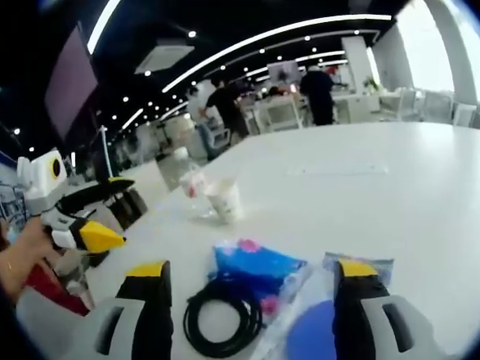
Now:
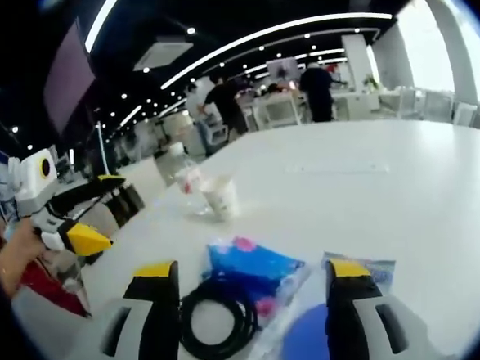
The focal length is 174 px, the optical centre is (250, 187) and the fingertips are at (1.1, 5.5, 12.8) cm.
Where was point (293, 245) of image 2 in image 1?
[295, 245]
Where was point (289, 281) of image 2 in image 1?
[292, 280]
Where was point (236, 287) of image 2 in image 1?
[242, 287]
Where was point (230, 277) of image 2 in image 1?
[235, 277]
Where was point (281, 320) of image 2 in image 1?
[285, 317]
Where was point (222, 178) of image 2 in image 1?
[225, 182]
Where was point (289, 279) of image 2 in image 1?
[291, 277]
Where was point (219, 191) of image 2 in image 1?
[223, 195]
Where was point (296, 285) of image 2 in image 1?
[299, 283]
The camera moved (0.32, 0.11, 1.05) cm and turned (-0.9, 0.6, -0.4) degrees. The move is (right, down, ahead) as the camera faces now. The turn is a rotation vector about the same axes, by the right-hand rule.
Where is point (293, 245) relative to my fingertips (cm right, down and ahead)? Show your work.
Same point in image 1: (295, 245)
Lens distortion: small
Without the rotation = (295, 245) rotated by (0.9, -0.6, 0.4) degrees = (292, 242)
Shift in y = 242 - 245 = -3 px, too small to triangulate
Depth: about 25.0 cm
Right of the camera: about 6.7 cm
Down from the camera: about 8.9 cm
Offset = (right, down, depth) - fingertips = (6.7, 8.9, 25.0) - (1.1, 5.5, 12.8) = (5.6, 3.4, 12.2) cm
Between the fingers? no
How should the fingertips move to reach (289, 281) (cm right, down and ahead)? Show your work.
Same point in image 1: (292, 280)
Lens distortion: too large to triangulate
Depth: about 16.4 cm
Right of the camera: about 4.2 cm
Down from the camera: about 10.2 cm
Offset = (right, down, depth) - fingertips = (4.2, 10.2, 16.4) - (1.1, 5.5, 12.8) = (3.1, 4.7, 3.6) cm
Between the fingers? no
